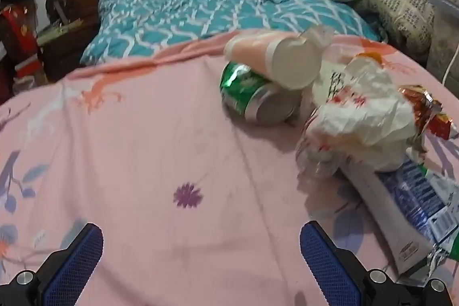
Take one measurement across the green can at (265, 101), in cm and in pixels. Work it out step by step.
Real span ≈ 9.3 cm
Edges: (220, 80), (292, 114)
Span in pixels = sqrt((292 - 220)^2 + (114 - 80)^2) = 80 px
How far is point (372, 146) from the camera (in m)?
0.136
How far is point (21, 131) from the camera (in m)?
0.353
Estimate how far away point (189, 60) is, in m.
0.445
